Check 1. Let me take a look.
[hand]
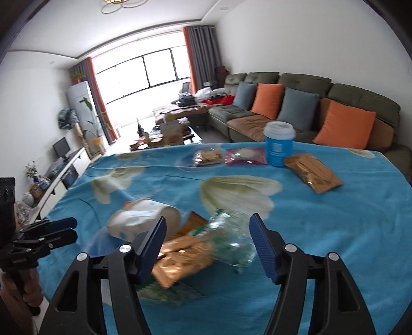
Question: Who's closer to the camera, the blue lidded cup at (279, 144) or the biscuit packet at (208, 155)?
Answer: blue lidded cup

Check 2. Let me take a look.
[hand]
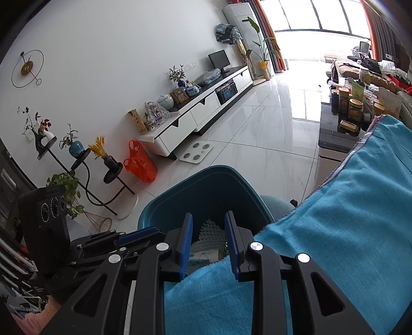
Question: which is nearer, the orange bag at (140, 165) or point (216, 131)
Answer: orange bag at (140, 165)

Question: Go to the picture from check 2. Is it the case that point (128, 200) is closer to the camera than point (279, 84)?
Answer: yes

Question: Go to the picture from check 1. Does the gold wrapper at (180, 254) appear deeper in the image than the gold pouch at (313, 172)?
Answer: no

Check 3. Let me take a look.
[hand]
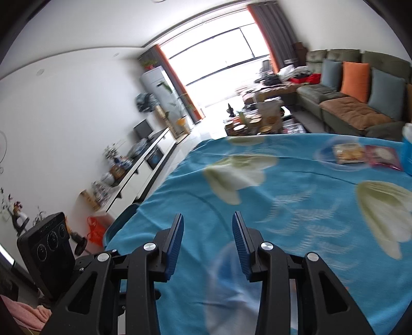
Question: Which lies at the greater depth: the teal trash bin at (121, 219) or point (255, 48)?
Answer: point (255, 48)

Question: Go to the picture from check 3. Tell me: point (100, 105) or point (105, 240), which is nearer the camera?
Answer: point (105, 240)

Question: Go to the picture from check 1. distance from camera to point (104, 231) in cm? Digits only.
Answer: 19.6

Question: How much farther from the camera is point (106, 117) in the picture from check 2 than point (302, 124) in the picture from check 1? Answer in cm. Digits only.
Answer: 17.3

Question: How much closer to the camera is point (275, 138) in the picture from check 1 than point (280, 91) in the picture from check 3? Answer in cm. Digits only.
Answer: 147.6

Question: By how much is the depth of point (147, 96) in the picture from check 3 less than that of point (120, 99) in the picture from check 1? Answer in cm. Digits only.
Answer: 97.1

